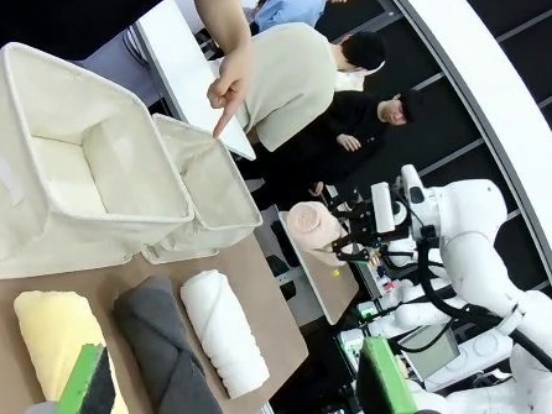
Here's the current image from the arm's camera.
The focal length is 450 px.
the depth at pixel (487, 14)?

12.3 ft

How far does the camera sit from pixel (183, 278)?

2.5 ft

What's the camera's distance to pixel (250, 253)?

3.7 ft

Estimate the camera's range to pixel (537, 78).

12.0 ft

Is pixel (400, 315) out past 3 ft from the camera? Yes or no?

yes

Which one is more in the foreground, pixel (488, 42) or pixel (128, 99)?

pixel (128, 99)

